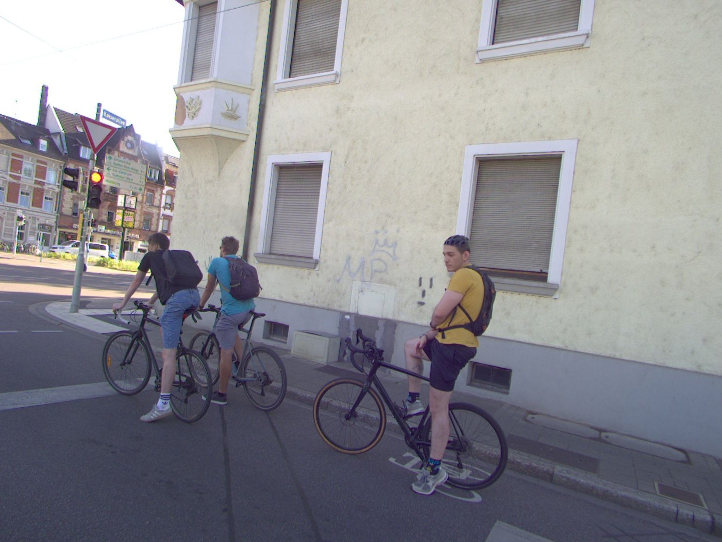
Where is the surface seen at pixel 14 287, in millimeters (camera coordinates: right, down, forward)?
(-10718, 483, 13370)

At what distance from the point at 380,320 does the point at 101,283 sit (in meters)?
16.6

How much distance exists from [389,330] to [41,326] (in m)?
6.46

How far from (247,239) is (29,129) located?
61.0 m

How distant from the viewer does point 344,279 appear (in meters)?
7.84

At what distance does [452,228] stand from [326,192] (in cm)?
248

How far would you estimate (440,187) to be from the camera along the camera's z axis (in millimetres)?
7097

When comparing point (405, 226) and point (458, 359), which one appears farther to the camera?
point (405, 226)

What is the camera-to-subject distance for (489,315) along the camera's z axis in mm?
3518

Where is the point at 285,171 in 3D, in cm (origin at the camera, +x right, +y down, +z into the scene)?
(-150, -191, 891)

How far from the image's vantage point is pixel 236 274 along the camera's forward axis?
4.98m

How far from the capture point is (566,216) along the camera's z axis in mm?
6184

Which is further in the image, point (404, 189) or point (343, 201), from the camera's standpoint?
point (343, 201)

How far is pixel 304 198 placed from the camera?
339 inches

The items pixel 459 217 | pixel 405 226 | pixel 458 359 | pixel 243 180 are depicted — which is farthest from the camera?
pixel 243 180

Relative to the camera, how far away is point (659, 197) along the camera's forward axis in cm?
572

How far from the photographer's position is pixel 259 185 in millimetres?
8990

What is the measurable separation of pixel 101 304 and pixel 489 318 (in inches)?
460

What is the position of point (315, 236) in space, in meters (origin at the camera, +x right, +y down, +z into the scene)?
(-0.85, -0.62, 8.26)

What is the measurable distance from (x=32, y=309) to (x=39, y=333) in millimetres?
3176

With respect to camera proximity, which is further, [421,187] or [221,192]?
[221,192]

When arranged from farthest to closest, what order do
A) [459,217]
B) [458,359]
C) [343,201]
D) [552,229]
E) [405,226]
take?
[343,201] → [405,226] → [459,217] → [552,229] → [458,359]

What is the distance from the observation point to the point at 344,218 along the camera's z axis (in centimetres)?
795
